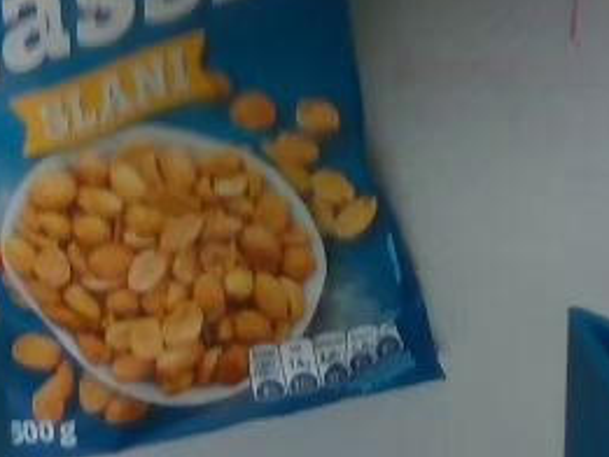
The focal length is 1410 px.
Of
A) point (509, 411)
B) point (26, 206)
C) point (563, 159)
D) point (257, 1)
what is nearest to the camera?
point (257, 1)

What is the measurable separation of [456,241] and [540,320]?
0.118ft

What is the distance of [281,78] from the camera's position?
13.73 inches

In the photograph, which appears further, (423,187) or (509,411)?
(509,411)

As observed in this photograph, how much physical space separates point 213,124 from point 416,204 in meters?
0.076

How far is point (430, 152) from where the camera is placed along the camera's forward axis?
1.306 ft

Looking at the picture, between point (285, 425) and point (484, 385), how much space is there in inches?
2.40

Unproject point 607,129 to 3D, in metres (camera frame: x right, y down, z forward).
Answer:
(0.085, -0.028, 0.397)

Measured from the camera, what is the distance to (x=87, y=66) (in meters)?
0.352

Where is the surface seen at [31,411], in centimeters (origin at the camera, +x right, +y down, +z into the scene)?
(-7.8, 5.2, 40.1)

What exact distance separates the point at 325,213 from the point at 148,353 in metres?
0.068

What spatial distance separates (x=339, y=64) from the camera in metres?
0.348

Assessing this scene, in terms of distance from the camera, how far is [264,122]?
0.353 meters

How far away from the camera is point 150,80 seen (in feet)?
1.152

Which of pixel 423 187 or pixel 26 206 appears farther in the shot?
pixel 423 187

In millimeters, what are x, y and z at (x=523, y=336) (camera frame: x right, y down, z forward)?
(65, 32, 419)

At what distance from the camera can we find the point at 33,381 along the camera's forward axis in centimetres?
40.0

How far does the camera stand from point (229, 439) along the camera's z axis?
0.428 m

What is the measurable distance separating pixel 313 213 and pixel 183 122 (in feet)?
0.139

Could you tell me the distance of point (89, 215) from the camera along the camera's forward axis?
1.208ft

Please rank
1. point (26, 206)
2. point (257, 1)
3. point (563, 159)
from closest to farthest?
point (257, 1)
point (26, 206)
point (563, 159)

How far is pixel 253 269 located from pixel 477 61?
8.4cm

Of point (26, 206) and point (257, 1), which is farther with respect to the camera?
point (26, 206)
